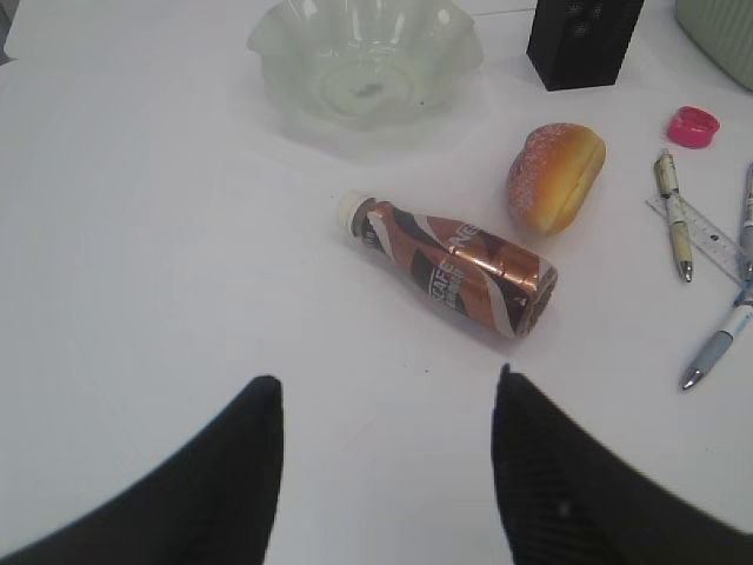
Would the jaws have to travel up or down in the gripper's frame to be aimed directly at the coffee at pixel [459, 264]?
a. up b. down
b
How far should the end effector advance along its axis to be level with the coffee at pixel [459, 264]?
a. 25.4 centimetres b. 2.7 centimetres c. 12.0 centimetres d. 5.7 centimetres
a
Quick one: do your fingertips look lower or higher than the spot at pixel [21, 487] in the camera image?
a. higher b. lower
a
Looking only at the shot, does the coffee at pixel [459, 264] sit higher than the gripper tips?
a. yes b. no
a
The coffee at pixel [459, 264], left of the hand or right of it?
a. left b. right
b
